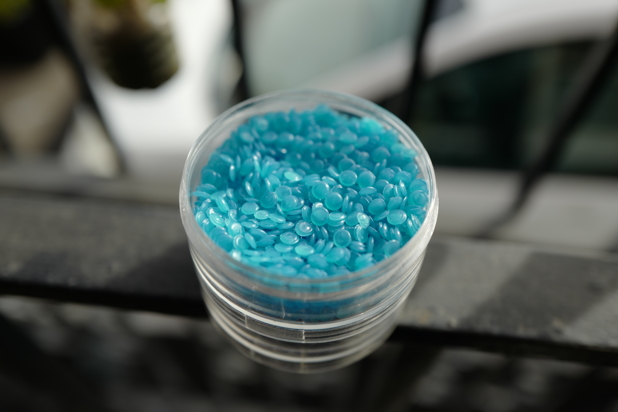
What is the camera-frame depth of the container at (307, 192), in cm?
13.1
